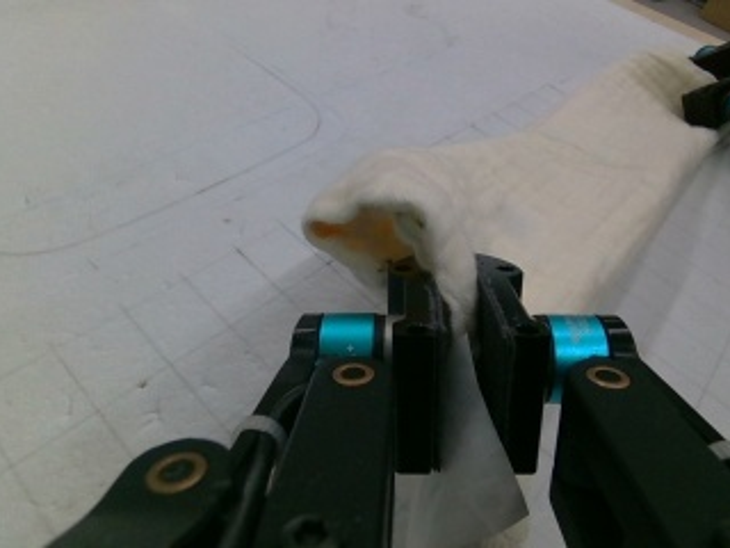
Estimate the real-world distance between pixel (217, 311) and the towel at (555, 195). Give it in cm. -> 13.5 centimetres
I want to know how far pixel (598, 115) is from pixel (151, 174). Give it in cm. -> 20.7 centimetres
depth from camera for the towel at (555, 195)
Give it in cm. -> 19.5 centimetres
